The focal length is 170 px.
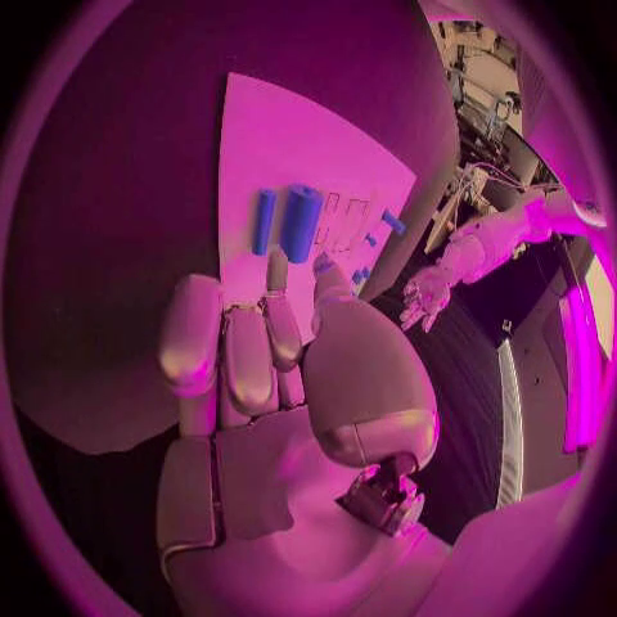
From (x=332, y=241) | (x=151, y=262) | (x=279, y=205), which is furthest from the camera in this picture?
(x=332, y=241)

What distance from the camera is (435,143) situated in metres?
0.256

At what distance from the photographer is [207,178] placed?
0.334 feet

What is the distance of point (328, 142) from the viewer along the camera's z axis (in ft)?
0.465

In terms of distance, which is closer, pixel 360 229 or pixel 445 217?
pixel 360 229

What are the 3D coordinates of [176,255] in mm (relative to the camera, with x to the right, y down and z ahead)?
(-106, -35, 119)

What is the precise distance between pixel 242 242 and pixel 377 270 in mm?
432

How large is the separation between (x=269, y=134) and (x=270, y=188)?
3.9 centimetres

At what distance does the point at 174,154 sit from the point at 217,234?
0.066 metres

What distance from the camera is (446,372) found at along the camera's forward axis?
1.070 meters

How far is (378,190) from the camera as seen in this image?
23.8cm

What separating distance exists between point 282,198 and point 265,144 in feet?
0.152

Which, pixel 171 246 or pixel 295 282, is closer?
pixel 171 246

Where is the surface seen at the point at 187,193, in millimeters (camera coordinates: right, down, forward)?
(-85, -66, 98)

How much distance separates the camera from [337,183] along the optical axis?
0.596 feet

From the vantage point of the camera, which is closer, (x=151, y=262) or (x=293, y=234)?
(x=151, y=262)

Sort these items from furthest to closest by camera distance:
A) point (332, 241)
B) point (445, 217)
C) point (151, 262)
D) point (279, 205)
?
point (445, 217)
point (332, 241)
point (279, 205)
point (151, 262)

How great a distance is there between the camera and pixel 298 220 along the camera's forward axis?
0.488ft

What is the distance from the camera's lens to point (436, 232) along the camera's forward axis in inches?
52.42

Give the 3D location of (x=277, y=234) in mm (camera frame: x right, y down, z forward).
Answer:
(-29, -61, 174)

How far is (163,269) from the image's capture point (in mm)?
116

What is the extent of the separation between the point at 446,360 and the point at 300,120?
163.3 centimetres

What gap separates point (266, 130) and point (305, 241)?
86 millimetres
